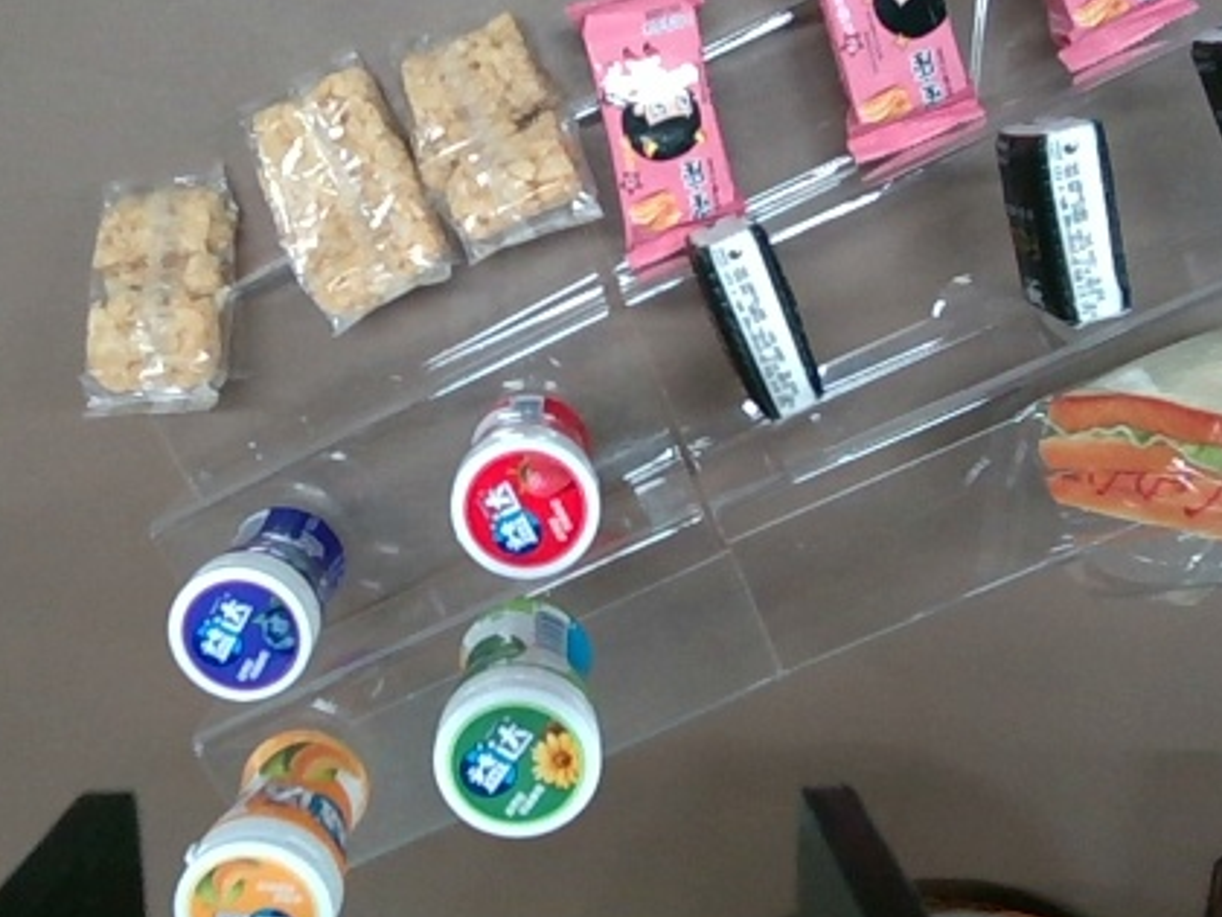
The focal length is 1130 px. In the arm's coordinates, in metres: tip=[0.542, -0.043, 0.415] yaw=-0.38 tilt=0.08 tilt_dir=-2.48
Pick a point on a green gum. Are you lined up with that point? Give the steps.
Green gum: pixel (513, 749)
Going straight down, the gripper lands at: (570, 352)
Offset right in the picture ≈ -0.014 m
Offset up in the picture ≈ -0.098 m
Picture right, in the arm's axes = (cos(yaw), sin(yaw)) = (cos(-0.38), sin(-0.38)) = (0.929, -0.371)
Picture up, in the arm's axes = (-sin(yaw), cos(yaw)) = (0.371, 0.929)
Move = offset right × picture right + offset up × picture up = -0.014 × (0.929, -0.371) + (-0.098) × (0.371, 0.929) = (-0.049, -0.086) m
Goal = tip + move = (0.542, -0.043) + (-0.049, -0.086) = (0.493, -0.129) m
Length of the move = √((-0.049)² + (-0.086)²) = 0.099 m
Lined up (within 0.02 m)? 0.099 ≥ 0.02, so no
